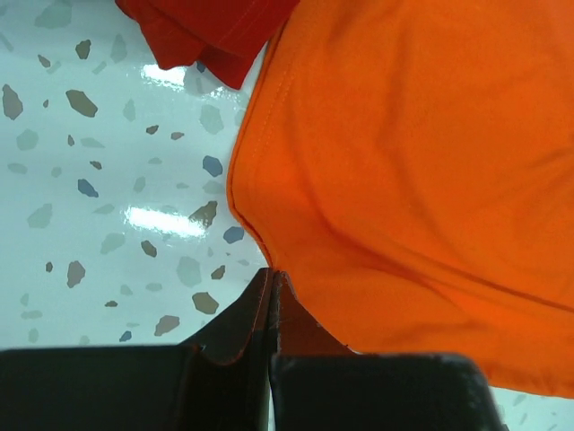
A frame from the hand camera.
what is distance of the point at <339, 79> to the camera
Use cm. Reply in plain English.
The camera is 23.9 cm from the point at <339, 79>.
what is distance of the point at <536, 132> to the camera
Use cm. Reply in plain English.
The camera is 26.3 cm from the point at <536, 132>.
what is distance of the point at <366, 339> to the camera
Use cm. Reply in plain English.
The camera is 27.6 cm from the point at <366, 339>.
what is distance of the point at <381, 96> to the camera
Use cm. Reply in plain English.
The camera is 24.4 cm from the point at <381, 96>.
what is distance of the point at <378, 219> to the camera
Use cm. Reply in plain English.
The camera is 26.0 cm from the point at <378, 219>.
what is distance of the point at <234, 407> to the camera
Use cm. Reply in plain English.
The camera is 5.4 cm from the point at <234, 407>.
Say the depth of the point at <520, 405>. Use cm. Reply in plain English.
31.7 cm, roughly.
